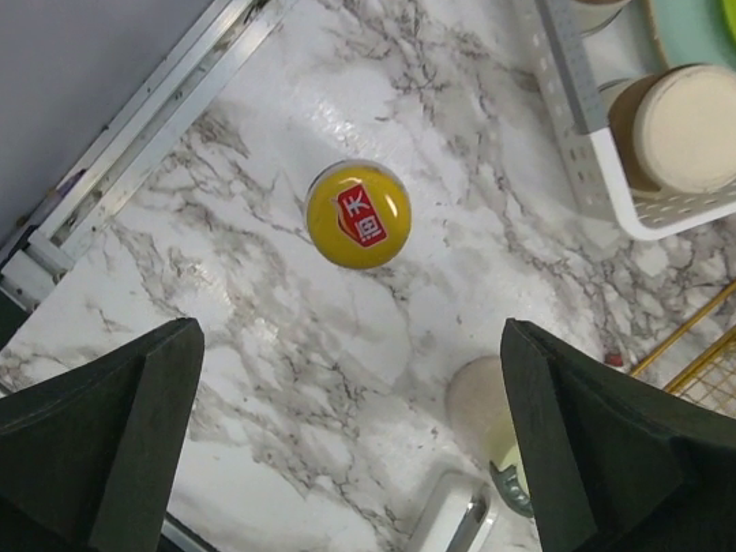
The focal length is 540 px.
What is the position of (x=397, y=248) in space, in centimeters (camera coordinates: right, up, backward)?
(0.9, 0.9, -17.0)

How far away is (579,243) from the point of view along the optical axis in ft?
1.19

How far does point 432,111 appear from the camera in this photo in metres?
0.35

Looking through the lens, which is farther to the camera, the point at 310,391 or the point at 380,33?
the point at 310,391

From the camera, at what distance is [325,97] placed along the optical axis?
0.34 meters

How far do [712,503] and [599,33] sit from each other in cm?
35.3

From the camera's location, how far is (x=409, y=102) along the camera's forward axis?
34.6cm

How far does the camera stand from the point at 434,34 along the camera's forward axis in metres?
0.34

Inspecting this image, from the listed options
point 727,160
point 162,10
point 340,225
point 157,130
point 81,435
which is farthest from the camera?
point 157,130

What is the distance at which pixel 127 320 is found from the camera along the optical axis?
363mm

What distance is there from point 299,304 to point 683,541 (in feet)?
1.02

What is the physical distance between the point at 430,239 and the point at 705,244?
193 mm

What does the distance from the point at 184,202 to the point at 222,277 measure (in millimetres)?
55

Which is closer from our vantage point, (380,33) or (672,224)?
(672,224)

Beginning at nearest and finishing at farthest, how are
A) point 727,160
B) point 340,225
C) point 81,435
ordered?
point 81,435 → point 340,225 → point 727,160

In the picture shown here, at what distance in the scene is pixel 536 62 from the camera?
33.3cm

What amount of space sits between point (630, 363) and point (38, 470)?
0.38m

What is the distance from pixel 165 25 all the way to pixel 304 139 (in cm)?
11.6

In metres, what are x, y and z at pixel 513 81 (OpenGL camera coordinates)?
(0.095, 0.128, -0.346)

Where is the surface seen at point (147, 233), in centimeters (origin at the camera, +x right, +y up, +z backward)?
(-14.6, 2.8, -35.5)

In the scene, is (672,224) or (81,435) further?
(672,224)

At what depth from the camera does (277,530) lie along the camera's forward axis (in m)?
0.39

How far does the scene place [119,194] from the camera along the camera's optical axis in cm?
35.8
